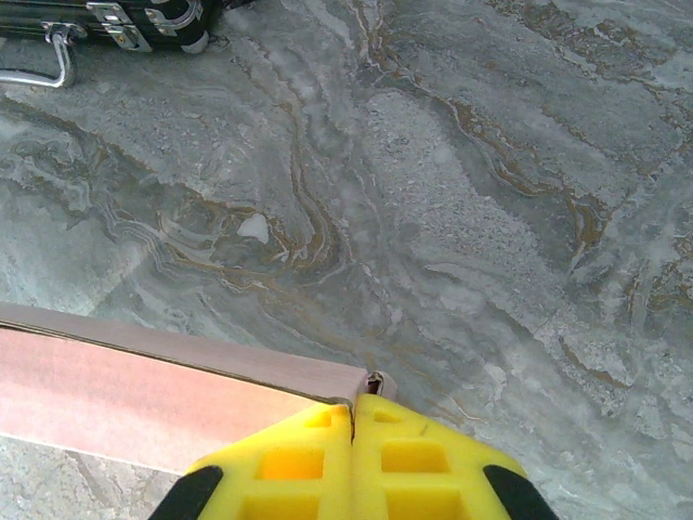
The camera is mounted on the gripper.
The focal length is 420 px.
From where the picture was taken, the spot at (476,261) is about 24.4 cm away.
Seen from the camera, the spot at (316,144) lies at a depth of 28.1 cm.
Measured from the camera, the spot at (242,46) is 31.6 cm away.
